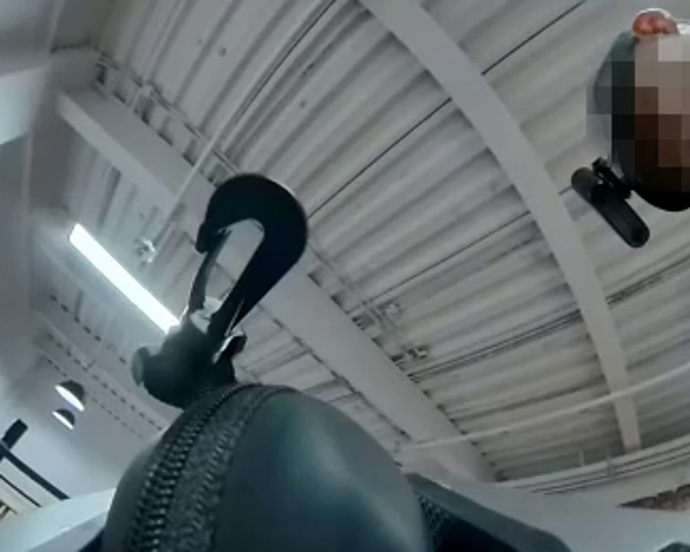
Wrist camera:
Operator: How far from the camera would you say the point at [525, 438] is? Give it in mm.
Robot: The point at [525, 438] sits about 2684 millimetres away.
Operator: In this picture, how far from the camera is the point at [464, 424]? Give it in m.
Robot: I'd say 2.798 metres.
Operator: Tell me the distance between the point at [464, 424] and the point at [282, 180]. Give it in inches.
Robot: Straight line: 104.5 inches.
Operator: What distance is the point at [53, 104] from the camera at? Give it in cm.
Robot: 146.7 centimetres.
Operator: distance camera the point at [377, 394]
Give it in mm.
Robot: Its depth is about 2324 millimetres.
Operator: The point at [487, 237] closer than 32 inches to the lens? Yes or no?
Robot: No
